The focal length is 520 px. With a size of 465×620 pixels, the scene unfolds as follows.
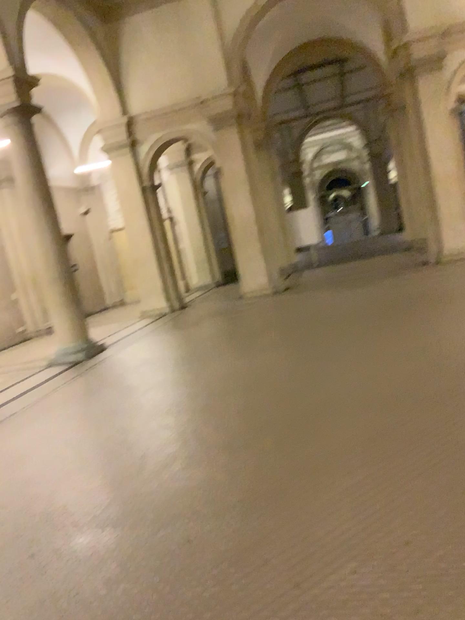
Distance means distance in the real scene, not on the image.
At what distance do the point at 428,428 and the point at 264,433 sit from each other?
1163mm

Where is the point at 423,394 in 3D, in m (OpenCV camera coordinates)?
(1.47, 0.70, 3.94)

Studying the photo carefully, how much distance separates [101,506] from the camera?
3225mm

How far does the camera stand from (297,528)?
2549 mm

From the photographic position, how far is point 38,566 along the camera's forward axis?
8.85 feet

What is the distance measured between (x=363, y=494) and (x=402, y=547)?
1.63ft

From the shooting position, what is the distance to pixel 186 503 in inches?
119

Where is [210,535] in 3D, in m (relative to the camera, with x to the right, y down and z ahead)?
(-0.11, 1.19, 2.64)

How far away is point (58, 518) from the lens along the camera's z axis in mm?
3195

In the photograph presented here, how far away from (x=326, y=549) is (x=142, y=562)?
90cm

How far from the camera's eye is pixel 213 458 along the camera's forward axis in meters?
3.61

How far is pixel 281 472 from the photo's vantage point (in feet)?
10.4

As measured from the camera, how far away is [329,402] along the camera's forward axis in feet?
13.8

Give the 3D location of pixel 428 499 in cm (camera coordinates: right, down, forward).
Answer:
(99, 98, 258)

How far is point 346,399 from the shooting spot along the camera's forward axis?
419 centimetres
